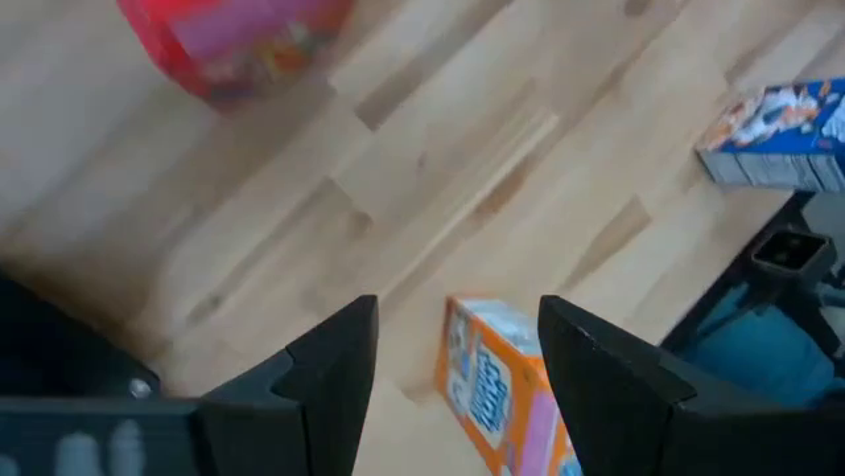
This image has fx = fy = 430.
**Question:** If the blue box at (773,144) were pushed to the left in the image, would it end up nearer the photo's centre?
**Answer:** yes

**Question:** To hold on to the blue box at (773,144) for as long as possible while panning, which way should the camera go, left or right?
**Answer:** right

